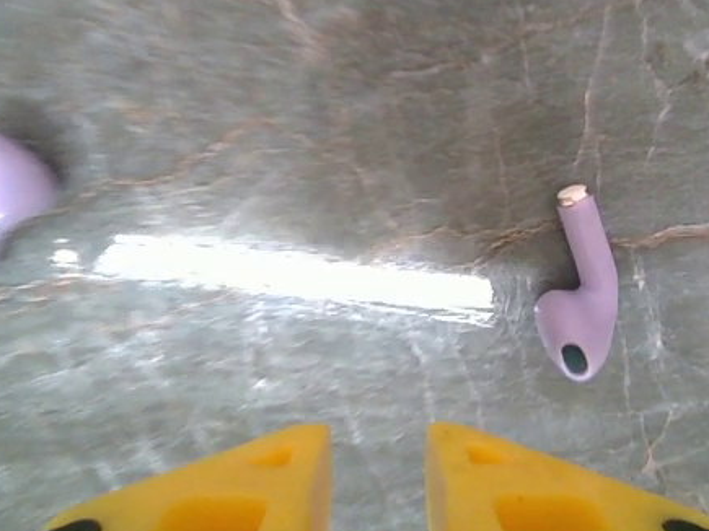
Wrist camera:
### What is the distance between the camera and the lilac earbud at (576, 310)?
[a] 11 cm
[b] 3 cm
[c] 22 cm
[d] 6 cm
a

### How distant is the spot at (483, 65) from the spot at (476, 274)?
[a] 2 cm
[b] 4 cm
b

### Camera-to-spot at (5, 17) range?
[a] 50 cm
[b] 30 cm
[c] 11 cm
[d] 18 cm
c

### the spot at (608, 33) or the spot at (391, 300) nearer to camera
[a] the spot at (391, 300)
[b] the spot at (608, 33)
b

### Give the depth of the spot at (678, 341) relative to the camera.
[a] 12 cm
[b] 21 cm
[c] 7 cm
a

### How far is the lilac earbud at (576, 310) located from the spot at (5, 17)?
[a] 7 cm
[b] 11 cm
b

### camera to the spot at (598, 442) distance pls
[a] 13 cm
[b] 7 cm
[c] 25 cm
a

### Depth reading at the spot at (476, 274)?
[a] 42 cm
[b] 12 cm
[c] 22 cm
b

